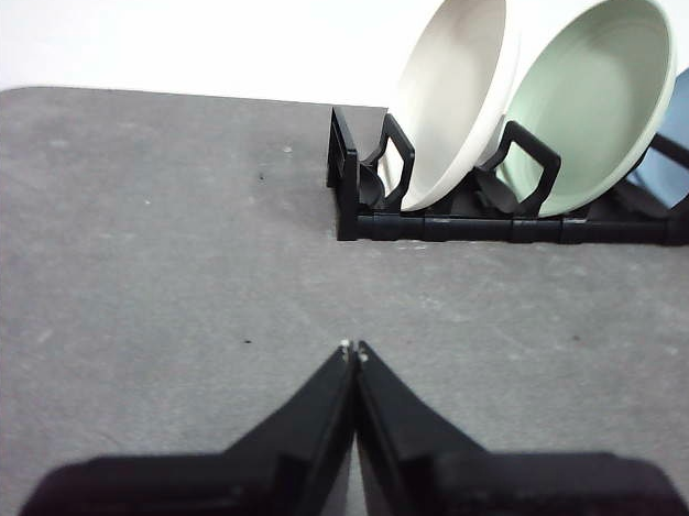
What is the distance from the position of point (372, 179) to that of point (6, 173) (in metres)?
0.333

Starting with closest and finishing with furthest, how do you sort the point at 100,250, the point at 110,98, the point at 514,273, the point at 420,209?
the point at 100,250 < the point at 514,273 < the point at 420,209 < the point at 110,98

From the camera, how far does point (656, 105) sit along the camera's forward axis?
36.4 centimetres

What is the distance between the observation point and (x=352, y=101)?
752 mm

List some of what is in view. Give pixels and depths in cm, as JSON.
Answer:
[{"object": "rack", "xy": [512, 226], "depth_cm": 44.1}]

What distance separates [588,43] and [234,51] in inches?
17.72

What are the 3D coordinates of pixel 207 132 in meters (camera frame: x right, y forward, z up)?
(-0.162, 0.597, 0.149)

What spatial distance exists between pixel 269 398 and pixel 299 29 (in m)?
0.572

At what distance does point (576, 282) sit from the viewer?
401 millimetres

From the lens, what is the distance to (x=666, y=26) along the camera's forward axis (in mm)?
373

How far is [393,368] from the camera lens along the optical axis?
302 millimetres

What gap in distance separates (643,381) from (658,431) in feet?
0.136

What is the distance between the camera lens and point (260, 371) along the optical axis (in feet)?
0.943

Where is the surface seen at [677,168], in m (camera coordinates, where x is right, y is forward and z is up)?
(0.339, 0.505, 0.091)

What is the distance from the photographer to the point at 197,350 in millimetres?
297

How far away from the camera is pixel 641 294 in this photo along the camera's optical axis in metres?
0.392

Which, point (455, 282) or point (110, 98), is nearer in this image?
point (455, 282)

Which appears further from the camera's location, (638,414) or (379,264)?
(379,264)
